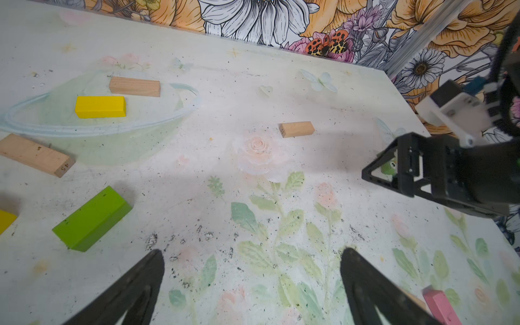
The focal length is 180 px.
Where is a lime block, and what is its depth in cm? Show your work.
Position in the image: (91, 218)
Edge pixels: (81, 207), (105, 233)
Span in the image = √((105 − 81)² + (233 − 207)²) = 35 px
Physical span ≈ 3.8 cm
Distance from the camera = focal length × physical span ÷ span in the image = 180 × 3.8 ÷ 35 = 19.5 cm
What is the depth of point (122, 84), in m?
0.314
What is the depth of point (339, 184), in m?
0.357
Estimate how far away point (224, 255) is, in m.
0.243
